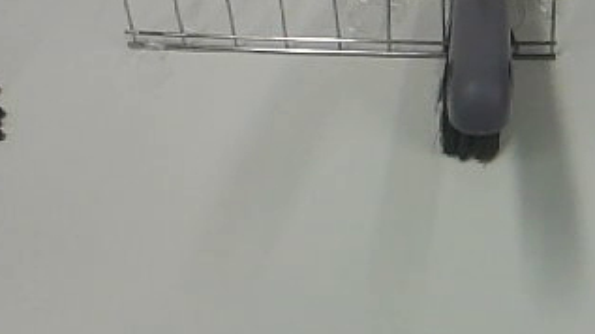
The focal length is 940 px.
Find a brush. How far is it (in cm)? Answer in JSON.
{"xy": [477, 8], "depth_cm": 49.6}
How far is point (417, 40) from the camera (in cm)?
65.8
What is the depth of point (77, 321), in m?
0.481
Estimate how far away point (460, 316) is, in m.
0.476
